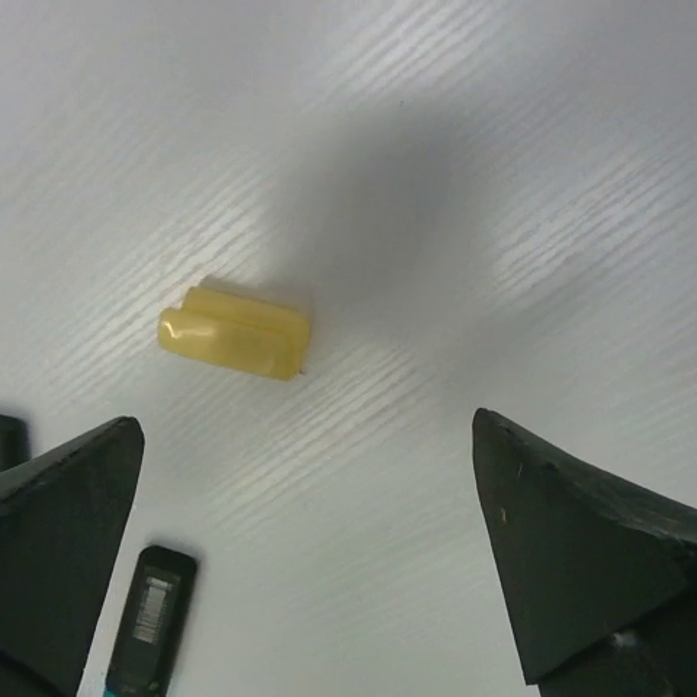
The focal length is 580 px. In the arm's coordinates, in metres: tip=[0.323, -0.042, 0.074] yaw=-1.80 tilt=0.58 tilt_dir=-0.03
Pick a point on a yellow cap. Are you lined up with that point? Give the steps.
Yellow cap: pixel (235, 330)
Where the gripper would land: (328, 365)
Gap right in the image ≈ -0.026 m
Gap up in the image ≈ 0.018 m
Image right, in the arm's axes = (cos(yaw), sin(yaw)) = (cos(-1.80), sin(-1.80)) = (-0.227, -0.974)
Image up, in the arm's axes = (-sin(yaw), cos(yaw)) = (0.974, -0.227)
Move = gap right × image right + gap up × image up = -0.026 × (-0.227, -0.974) + 0.018 × (0.974, -0.227) = (0.023, 0.021) m
Goal = tip + move = (0.323, -0.042) + (0.023, 0.021) = (0.346, -0.021) m
Distance to move = √(0.023² + 0.021²) = 0.031 m
Lined up (within 0.02 m)? 0.031 ≥ 0.02, so no
